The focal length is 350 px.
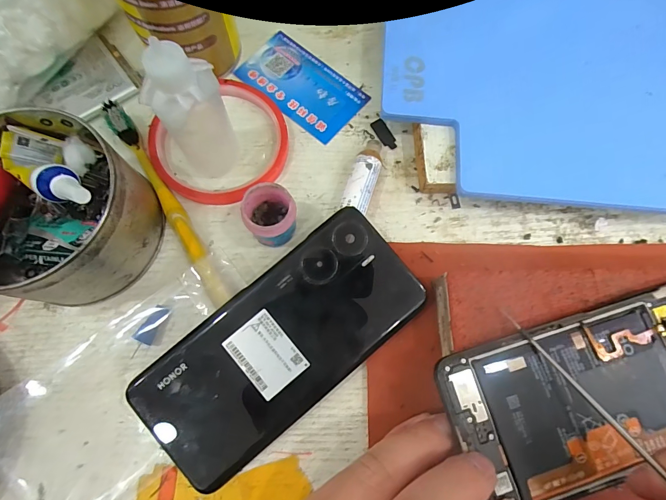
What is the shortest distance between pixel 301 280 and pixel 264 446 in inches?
3.61

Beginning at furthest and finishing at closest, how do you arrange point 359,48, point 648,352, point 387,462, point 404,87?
point 359,48 > point 404,87 > point 648,352 > point 387,462

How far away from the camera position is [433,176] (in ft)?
0.74

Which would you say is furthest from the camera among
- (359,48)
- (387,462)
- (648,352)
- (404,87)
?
(359,48)

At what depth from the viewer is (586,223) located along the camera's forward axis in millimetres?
238

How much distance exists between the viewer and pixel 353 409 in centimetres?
20.4

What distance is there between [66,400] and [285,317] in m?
0.13

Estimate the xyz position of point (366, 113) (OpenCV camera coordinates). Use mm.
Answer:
(24, -98, 255)

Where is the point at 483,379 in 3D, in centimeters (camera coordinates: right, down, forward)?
(7.3, 6.2, 17.0)

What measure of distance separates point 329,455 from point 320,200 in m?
0.15

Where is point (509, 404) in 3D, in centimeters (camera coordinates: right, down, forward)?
(8.4, 7.3, 16.8)

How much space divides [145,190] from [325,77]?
0.490 feet

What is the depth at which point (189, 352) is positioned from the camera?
19.2 centimetres

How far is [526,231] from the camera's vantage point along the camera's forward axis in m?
0.24

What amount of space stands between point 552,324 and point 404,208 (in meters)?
0.11

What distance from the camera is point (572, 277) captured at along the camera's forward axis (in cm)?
19.5

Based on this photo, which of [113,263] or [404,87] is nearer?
[113,263]

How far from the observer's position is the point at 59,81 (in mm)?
245

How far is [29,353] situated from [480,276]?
26.1 cm

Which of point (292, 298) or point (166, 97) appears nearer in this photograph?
point (166, 97)

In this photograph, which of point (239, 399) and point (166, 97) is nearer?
point (166, 97)

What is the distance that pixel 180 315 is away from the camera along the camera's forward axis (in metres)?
0.21

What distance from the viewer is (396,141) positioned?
9.84 inches
